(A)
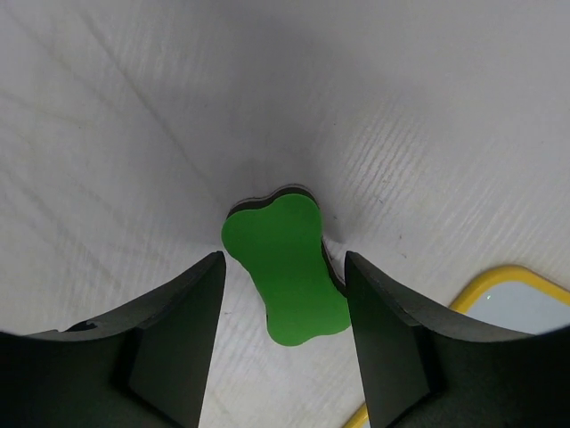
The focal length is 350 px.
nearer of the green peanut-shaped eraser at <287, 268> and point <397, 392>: point <397, 392>
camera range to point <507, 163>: 15 cm
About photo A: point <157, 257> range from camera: 17 cm
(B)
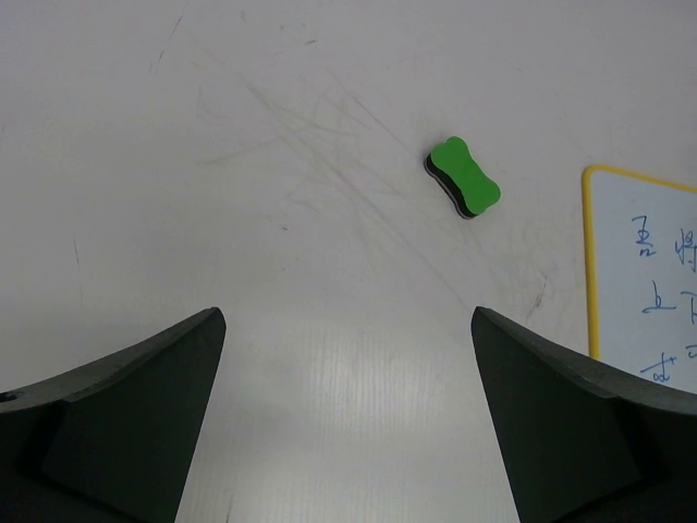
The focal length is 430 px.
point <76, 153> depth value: 32 cm
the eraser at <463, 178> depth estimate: 38 cm
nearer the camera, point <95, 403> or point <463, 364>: point <95, 403>
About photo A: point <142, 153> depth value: 15 cm
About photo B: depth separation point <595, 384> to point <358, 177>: 29 cm
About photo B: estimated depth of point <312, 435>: 32 cm
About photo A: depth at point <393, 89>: 14 cm
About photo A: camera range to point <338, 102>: 14 cm
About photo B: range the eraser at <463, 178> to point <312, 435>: 25 cm
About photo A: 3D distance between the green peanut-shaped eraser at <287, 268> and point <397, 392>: 8 cm
